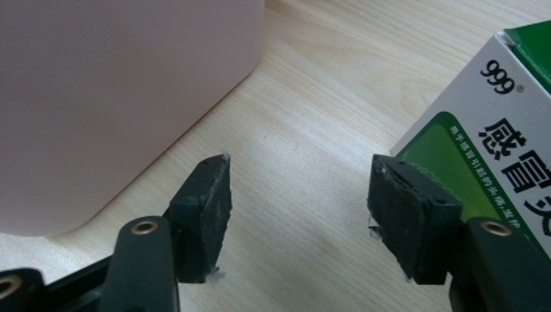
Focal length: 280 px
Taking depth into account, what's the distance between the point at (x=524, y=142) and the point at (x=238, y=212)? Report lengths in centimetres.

10.5 centimetres.

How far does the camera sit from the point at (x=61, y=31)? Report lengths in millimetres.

71 millimetres.

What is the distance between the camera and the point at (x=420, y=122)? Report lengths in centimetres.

11.8 centimetres.

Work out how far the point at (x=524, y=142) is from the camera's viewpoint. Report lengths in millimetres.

80 millimetres.

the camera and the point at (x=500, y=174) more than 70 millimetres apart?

Yes.

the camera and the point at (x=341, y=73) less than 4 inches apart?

No.

